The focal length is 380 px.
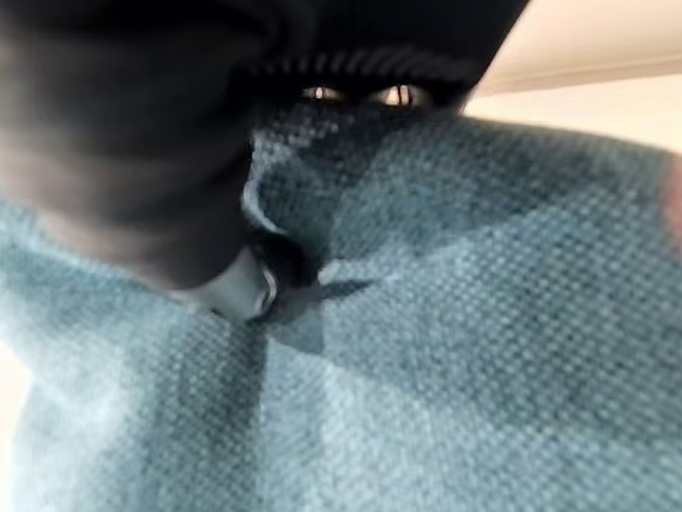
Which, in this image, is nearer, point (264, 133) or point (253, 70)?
point (253, 70)

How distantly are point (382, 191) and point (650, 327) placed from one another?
0.199 feet

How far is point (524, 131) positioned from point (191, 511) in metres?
0.12

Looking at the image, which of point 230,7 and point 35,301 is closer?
point 230,7

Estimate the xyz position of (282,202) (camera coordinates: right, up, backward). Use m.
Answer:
(-0.015, 0.013, -0.094)

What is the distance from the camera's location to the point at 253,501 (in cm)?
9.0

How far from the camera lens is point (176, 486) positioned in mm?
90

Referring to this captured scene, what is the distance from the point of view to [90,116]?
0.04 meters

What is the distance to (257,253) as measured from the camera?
86mm

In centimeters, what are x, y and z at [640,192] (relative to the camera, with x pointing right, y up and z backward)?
(6.2, 1.3, -8.2)

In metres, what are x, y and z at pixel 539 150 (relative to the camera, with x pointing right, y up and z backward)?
(0.043, 0.023, -0.086)

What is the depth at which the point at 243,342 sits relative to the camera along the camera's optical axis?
0.322 feet

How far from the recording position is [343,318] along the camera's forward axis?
0.10 m

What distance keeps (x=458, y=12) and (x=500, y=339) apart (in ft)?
0.20

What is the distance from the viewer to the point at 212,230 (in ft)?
0.22

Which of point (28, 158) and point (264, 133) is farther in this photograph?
point (264, 133)

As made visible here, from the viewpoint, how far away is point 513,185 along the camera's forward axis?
0.09 metres

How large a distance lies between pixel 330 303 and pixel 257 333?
0.070 feet

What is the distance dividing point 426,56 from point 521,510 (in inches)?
3.61

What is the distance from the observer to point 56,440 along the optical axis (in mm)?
98

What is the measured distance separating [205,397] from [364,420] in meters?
0.04
